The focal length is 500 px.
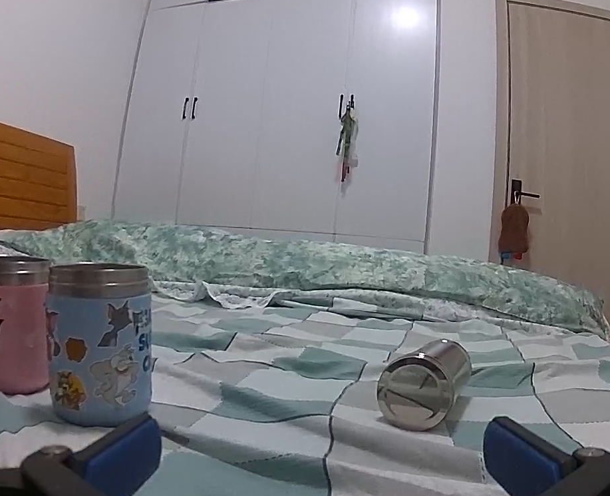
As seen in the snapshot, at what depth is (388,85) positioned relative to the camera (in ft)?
7.739

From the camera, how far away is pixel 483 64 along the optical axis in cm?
225.3

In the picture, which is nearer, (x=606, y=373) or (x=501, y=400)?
(x=501, y=400)

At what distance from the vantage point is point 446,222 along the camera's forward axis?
2261 mm

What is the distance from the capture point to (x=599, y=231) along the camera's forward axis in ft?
6.826

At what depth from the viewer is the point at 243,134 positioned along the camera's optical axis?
8.280 feet

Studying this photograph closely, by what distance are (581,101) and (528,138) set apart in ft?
1.215

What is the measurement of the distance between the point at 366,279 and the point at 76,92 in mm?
1947

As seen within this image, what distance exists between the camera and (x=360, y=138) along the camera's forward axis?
7.792 ft

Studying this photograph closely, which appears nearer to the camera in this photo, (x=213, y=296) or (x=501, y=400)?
(x=501, y=400)

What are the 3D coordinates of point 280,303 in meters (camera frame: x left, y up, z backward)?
(0.055, -0.124, -1.102)

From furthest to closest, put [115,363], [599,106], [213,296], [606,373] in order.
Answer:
[599,106] > [213,296] > [606,373] > [115,363]

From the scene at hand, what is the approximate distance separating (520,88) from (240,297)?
1.853m

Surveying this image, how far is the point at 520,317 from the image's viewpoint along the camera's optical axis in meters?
1.035

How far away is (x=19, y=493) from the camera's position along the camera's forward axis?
0.240 feet

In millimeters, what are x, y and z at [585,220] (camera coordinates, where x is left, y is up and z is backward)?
(-1337, 161, -2101)

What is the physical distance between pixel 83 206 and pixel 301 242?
1.619 metres

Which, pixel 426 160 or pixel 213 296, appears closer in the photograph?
pixel 213 296

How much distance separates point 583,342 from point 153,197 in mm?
2331

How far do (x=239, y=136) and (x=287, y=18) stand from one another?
716 mm

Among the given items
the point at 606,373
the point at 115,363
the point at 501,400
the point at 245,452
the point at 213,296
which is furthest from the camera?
the point at 213,296

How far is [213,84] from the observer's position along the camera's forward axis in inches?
101.70

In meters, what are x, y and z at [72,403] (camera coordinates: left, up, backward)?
(0.165, -0.104, -0.308)
